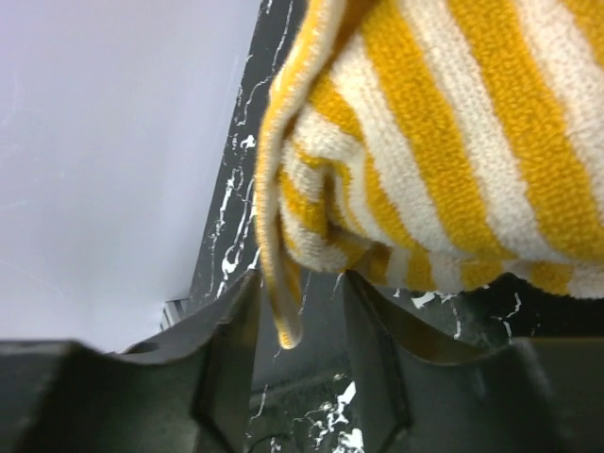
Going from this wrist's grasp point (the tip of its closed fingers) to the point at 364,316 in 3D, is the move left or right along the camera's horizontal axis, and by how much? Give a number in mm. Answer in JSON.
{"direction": "right", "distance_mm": 17}

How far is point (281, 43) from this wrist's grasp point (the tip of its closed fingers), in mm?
172

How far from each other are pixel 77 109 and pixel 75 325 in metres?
0.261

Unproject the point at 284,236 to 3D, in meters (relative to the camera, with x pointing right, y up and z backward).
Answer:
(-0.006, -0.002, -0.109)

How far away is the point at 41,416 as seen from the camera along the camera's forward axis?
31mm

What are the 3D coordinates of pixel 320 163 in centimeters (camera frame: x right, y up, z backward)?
(0.3, 1.6, -8.7)

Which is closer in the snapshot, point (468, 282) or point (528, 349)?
point (528, 349)

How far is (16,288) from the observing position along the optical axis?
0.357m

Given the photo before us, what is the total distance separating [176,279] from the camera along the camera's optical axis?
0.458m

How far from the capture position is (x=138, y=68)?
29.0 centimetres

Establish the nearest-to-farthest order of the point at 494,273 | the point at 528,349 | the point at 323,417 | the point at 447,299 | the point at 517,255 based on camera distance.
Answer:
the point at 528,349, the point at 517,255, the point at 494,273, the point at 447,299, the point at 323,417

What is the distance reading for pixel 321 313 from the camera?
0.219 m

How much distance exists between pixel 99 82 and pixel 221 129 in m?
0.106

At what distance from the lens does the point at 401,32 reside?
0.217 feet

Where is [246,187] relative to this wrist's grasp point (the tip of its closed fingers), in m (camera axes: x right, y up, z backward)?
(-0.044, 0.053, -0.141)

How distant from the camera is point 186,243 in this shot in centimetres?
42.8

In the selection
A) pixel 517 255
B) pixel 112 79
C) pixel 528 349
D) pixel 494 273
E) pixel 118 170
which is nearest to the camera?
pixel 528 349

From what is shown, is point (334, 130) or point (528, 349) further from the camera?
point (334, 130)

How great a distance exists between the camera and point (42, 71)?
262 millimetres

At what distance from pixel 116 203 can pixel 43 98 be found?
4.32 inches

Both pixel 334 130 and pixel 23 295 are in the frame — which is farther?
pixel 23 295

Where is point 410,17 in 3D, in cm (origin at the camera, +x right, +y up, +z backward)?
(1.9, 3.8, -6.5)

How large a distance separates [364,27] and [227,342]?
0.235 ft

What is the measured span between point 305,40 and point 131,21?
0.852ft

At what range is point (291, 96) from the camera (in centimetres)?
8.0

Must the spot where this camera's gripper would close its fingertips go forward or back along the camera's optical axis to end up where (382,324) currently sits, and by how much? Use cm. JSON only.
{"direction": "back", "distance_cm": 5.9}

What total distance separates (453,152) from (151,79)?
0.301m
